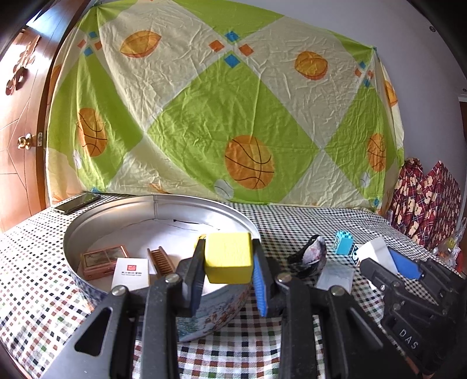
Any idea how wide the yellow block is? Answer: Around 2.8 centimeters.
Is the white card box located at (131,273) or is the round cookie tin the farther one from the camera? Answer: The round cookie tin.
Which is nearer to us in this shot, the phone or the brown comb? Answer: The brown comb.
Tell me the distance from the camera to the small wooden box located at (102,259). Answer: Around 18.4 centimeters.
